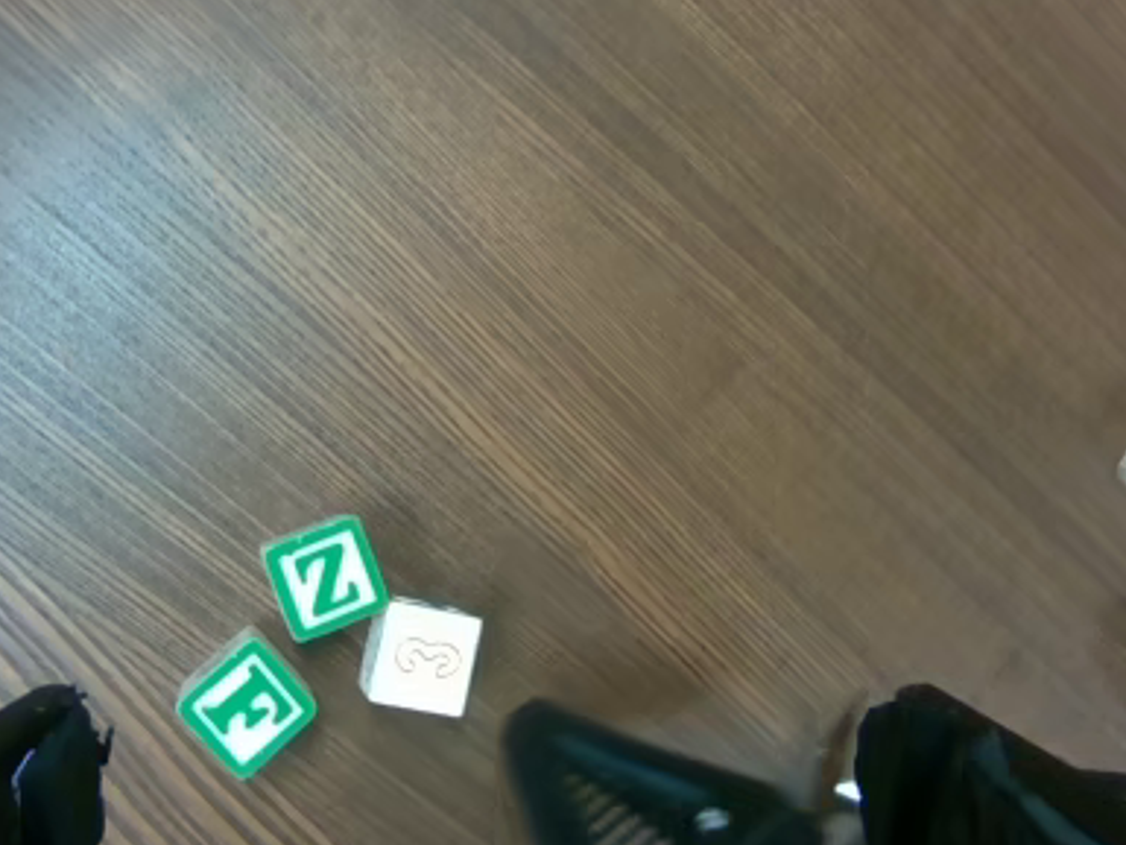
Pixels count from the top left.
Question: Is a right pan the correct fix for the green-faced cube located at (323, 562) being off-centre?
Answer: no

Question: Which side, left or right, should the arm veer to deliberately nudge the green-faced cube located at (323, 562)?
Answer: left

